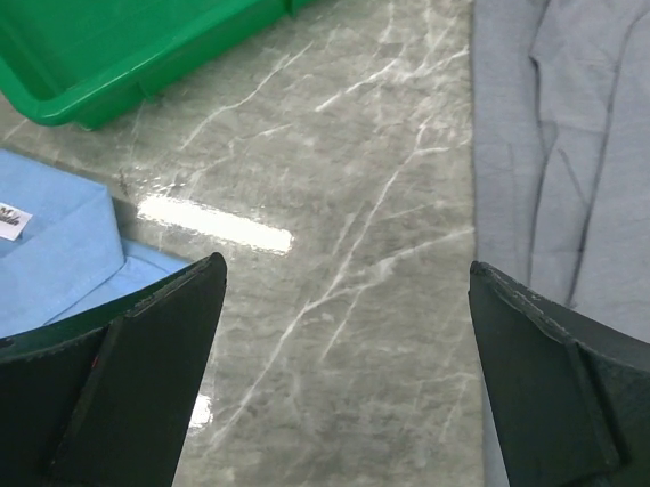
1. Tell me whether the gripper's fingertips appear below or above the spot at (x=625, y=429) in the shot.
The gripper's fingertips appear above the spot at (x=625, y=429) in the shot.
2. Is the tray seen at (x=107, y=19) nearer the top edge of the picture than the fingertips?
Yes.
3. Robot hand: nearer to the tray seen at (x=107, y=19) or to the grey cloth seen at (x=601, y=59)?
The tray, it's closer.
